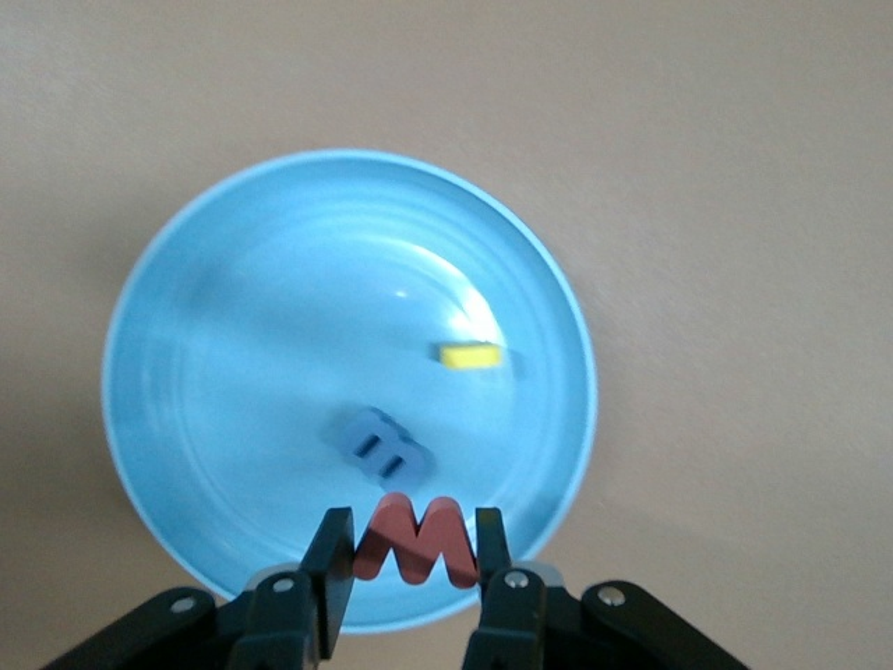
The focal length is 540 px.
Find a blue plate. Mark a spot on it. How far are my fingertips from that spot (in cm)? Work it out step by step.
Where the fingertips would meet: at (413, 533), depth ~ 16.4 cm
Blue plate: at (296, 300), depth ~ 23.0 cm
Ahead = object depth - fingertip depth = 23.0 - 16.4 = 6.6 cm
Right of the fingertips ~ -5.4 cm
Down from the fingertips ~ -7.5 cm
Straight-line distance = sqrt(ahead**2 + right**2 + down**2) = sqrt(6.6**2 + (-5.4)**2 + (-7.5)**2) = 11.4 cm
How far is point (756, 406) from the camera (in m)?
0.245
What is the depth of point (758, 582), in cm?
25.3
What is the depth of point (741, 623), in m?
0.255
